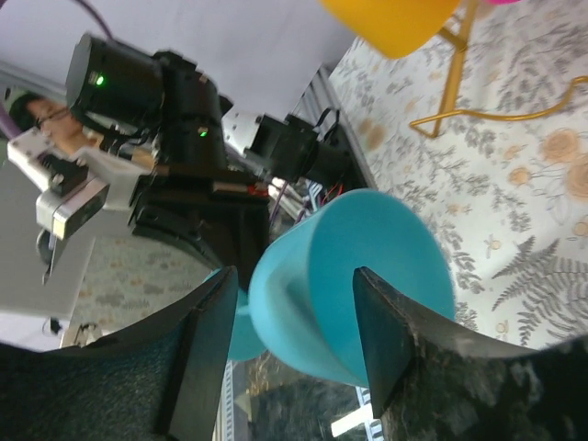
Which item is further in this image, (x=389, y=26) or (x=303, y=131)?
(x=303, y=131)

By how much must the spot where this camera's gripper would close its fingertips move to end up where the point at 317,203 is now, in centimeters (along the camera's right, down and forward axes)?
(3.5, -5.5, 46.3)

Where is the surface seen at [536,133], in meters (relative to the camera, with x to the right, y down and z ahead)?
(0.216, -0.082, 0.321)

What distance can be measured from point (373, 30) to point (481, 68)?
243 mm

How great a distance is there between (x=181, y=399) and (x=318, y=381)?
17.55 inches

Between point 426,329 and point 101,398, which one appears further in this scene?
point 426,329

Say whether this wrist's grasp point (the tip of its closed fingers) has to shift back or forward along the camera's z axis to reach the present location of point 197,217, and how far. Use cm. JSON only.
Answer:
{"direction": "forward", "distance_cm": 12.5}

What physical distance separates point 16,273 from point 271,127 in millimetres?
2188

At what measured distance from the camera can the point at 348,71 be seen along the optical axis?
648mm

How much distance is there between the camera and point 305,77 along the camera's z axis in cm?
77.5

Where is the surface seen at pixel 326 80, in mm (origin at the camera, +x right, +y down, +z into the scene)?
(58, -288, 714)

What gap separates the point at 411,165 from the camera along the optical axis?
44.6 cm

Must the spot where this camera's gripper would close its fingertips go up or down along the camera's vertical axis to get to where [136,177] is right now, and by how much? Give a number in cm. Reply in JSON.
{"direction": "up", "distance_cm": 5.3}

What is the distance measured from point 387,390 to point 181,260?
8.538 ft

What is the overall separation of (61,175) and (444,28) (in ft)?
1.137

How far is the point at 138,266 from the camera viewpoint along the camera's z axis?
236.5 cm

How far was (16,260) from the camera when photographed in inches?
79.62

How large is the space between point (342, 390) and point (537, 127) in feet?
1.156

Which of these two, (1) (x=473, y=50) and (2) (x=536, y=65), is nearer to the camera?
(2) (x=536, y=65)

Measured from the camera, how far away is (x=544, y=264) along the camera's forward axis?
286 millimetres

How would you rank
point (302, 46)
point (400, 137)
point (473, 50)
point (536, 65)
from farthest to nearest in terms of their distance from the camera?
point (302, 46), point (400, 137), point (473, 50), point (536, 65)

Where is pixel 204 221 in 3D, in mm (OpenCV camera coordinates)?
(-72, -2, 279)

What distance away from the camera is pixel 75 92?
0.256 metres

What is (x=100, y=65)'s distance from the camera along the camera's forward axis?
252 mm

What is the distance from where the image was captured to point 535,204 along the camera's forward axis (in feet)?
1.001

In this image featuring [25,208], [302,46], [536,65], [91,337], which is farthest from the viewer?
[25,208]

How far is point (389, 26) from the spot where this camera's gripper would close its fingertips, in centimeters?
16.0
